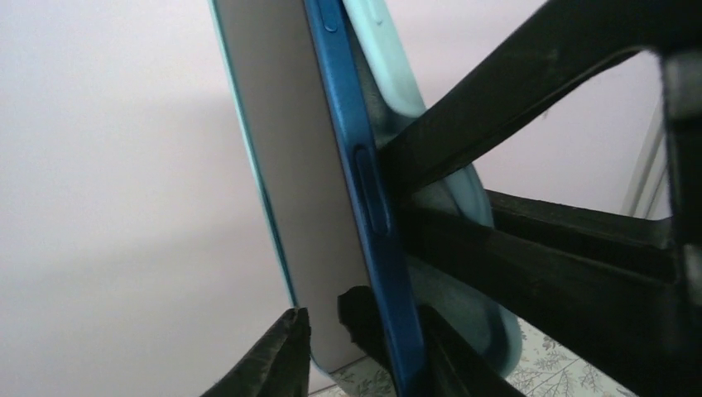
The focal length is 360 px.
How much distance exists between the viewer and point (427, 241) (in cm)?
7.5

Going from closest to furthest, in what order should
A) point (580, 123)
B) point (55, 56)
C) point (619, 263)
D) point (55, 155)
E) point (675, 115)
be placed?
point (675, 115), point (619, 263), point (55, 56), point (55, 155), point (580, 123)

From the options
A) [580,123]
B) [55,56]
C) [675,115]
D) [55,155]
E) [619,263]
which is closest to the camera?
[675,115]

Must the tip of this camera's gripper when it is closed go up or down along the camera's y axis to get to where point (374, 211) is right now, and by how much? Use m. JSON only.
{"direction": "up", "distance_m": 0.032}

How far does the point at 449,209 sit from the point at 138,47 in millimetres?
281

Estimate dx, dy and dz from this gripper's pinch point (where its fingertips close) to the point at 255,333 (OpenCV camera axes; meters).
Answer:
(-0.111, 0.119, 0.307)

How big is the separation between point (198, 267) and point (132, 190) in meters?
0.10

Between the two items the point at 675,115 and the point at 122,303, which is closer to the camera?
the point at 675,115

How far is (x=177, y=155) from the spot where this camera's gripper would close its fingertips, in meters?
0.26

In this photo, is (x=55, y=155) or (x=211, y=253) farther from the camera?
(x=211, y=253)

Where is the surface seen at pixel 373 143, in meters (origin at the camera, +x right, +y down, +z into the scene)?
(0.004, -0.011, 0.073)

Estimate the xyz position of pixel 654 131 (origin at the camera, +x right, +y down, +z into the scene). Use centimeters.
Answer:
(42.9, -9.3, 50.3)

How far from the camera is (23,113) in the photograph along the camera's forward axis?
0.828 ft

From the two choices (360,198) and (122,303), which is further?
(122,303)

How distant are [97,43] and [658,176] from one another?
0.69 metres

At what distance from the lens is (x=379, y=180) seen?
73mm

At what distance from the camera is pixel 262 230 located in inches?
13.92

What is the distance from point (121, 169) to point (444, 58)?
314 mm

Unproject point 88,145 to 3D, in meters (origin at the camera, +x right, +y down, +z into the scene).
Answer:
(-0.203, -0.040, 0.273)

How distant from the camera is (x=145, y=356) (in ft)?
1.19

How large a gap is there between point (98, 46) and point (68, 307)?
22.7cm

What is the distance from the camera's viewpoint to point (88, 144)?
0.895 ft

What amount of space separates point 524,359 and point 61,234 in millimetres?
556

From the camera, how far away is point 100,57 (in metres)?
0.26

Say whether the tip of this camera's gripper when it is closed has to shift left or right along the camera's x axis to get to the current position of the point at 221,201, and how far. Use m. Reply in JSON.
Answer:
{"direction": "left", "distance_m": 0.122}

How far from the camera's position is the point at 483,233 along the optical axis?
0.07 meters

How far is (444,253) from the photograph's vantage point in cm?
7.1
